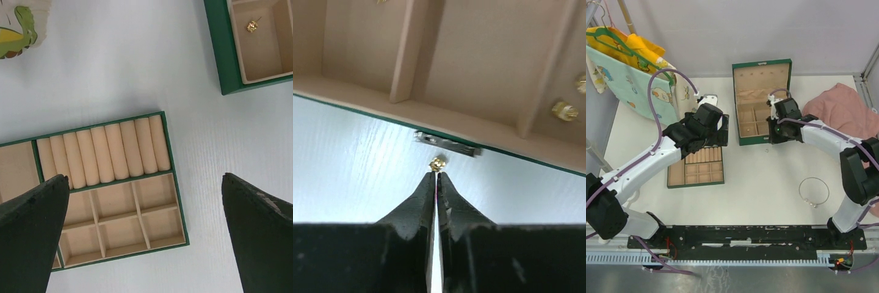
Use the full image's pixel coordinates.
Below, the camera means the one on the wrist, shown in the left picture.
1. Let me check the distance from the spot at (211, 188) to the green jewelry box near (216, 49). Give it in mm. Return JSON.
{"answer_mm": 160}
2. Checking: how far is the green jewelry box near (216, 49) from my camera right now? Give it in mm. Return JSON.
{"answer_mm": 291}
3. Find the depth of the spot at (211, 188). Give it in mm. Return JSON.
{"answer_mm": 316}
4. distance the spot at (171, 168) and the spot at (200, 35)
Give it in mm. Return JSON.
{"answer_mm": 156}
